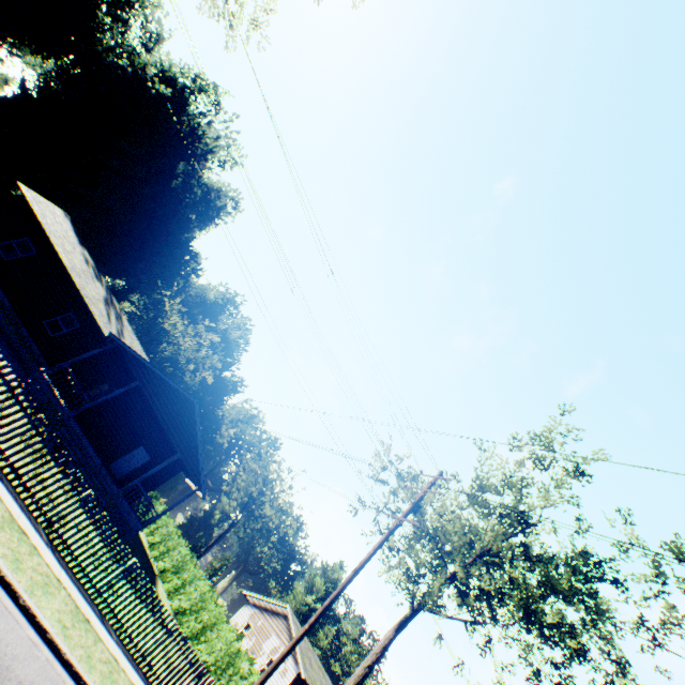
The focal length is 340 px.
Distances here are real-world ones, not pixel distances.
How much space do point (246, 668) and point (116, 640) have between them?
33.7 ft

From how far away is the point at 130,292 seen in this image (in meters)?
61.0

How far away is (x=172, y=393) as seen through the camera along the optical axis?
68.1ft

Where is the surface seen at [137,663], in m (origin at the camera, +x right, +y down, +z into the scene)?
(-5.90, 9.23, 9.86)

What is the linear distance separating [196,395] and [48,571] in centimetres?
5879

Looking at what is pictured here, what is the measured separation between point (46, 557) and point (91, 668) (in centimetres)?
266

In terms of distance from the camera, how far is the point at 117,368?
23359 mm

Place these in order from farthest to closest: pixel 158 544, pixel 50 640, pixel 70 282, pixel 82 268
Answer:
pixel 158 544 → pixel 82 268 → pixel 70 282 → pixel 50 640

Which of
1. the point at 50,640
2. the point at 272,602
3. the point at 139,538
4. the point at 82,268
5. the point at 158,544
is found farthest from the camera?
the point at 272,602

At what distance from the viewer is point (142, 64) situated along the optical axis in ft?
146

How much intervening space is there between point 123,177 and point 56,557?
51555mm

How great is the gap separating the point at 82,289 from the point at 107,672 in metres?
21.1

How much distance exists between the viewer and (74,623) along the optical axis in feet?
24.6

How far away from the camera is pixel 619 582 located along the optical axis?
16.2 m

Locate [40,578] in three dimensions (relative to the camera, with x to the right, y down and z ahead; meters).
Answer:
(-6.33, 4.94, 7.17)

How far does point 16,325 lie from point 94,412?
678 cm

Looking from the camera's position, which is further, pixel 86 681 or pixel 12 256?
pixel 12 256

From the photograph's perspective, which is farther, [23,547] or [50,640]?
[23,547]

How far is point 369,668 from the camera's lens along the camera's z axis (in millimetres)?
17078

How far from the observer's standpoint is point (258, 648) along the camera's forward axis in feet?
97.0

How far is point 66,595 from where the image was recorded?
794 centimetres

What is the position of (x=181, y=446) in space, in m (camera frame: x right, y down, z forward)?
(-9.80, 6.35, 20.84)

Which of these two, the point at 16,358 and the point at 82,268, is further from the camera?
the point at 82,268
